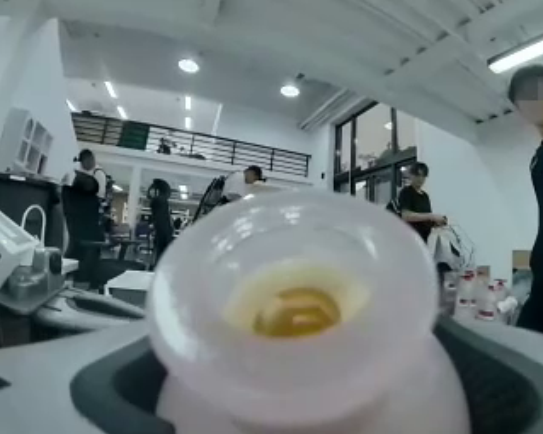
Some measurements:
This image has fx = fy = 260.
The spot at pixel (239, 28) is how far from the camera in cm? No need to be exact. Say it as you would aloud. one hundred eighty-one centimetres
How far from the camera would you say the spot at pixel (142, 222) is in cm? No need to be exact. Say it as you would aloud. seven hundred thirty-nine centimetres
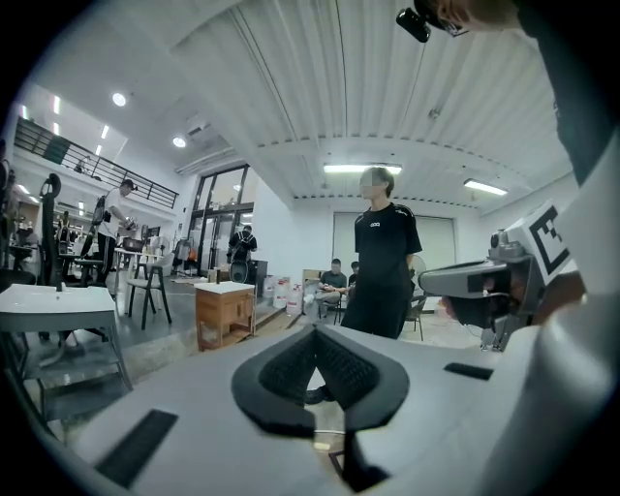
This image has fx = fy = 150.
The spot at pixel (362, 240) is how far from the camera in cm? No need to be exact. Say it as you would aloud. one hundred one centimetres
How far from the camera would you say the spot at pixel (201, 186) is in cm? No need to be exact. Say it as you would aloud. five hundred fifty-one centimetres
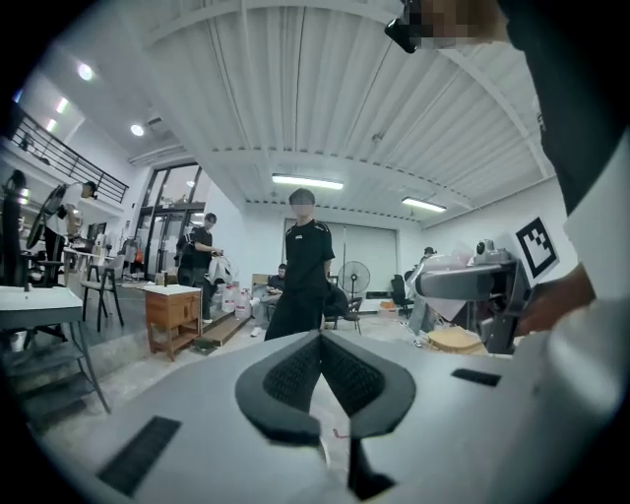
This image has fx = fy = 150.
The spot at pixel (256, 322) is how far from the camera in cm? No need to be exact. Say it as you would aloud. two hundred sixty-eight centimetres
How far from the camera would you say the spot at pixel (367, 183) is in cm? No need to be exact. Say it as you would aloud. two hundred seventy-four centimetres
